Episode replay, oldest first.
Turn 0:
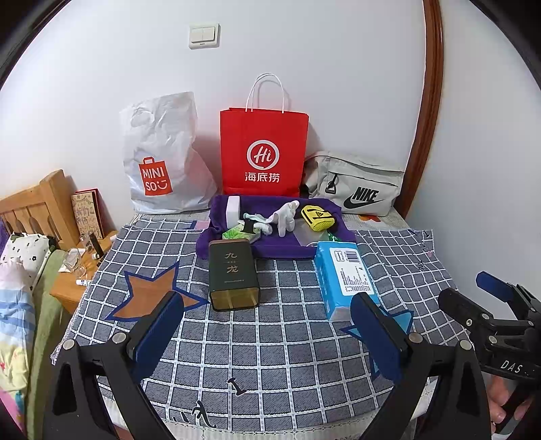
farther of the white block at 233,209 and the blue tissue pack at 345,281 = the white block
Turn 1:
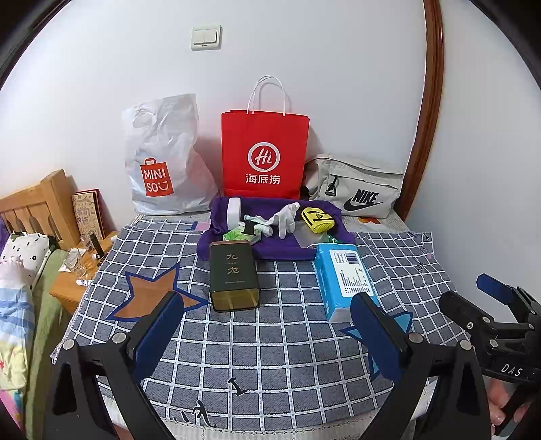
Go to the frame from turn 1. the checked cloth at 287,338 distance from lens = 31.3 cm
